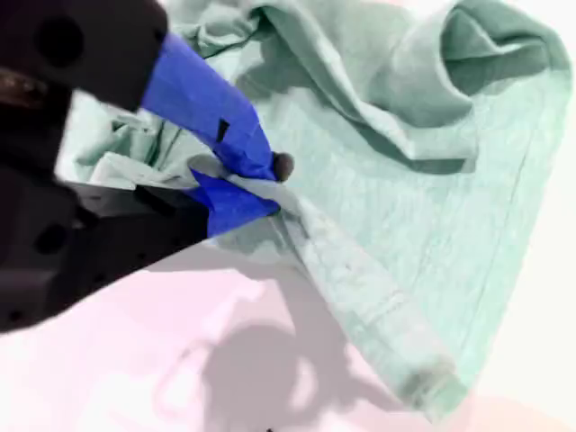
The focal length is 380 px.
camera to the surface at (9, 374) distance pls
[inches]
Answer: The camera is 9.2 inches from the surface at (9, 374).
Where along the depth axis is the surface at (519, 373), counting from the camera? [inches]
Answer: Looks like 4.2 inches.
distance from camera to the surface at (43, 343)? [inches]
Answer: Its depth is about 8.7 inches.
